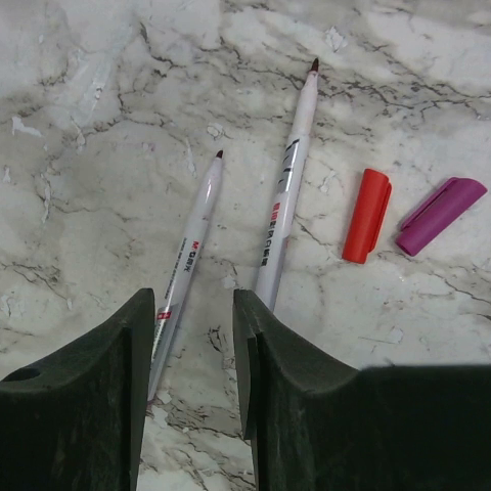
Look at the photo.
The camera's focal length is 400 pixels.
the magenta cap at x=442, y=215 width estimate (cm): 1.6
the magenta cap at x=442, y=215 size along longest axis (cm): 4.2
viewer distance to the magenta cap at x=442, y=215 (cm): 17.4
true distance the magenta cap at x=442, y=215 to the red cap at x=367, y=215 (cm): 3.1
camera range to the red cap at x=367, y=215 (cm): 17.8
